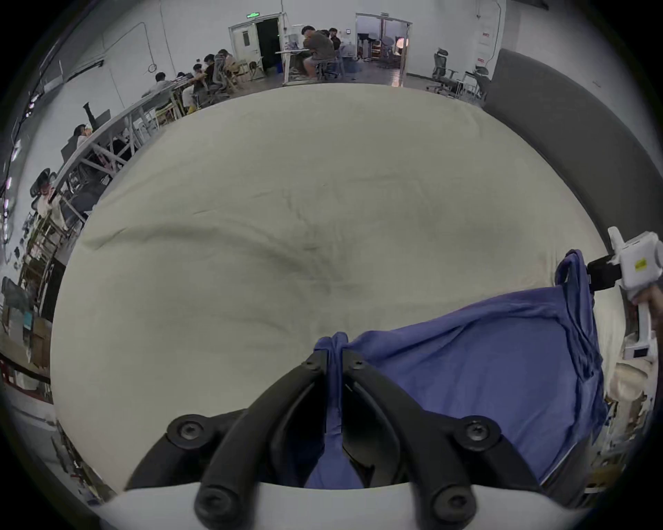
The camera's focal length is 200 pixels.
Range to the spot at pixel (272, 322)?
About 18.1 centimetres from the camera.
Need depth of the spot at pixel (261, 276) from the camera.
The spot at pixel (261, 276) sits about 20.4 centimetres away.
Could you work out the distance between the spot at pixel (330, 285) and the spot at pixel (272, 322)?
About 6.9 centimetres.
Please tell me the depth of the spot at pixel (268, 222) as seen from the camera.
I'd estimate 24.0 centimetres.
What's the camera's distance to the spot at pixel (415, 248)?
Around 22.0 centimetres.
